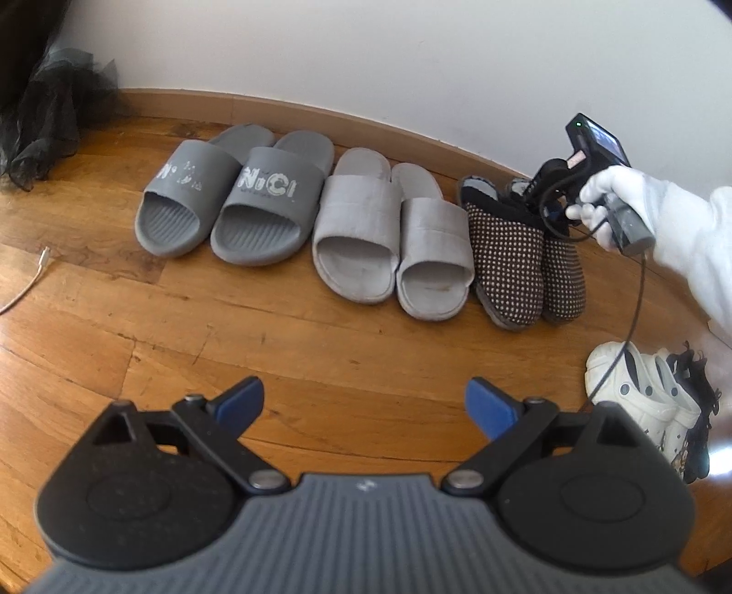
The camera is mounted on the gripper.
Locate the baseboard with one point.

<282, 107>

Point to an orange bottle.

No orange bottle in this image.

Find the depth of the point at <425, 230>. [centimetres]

36.7 centimetres.

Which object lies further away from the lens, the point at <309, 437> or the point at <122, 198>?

The point at <122, 198>.

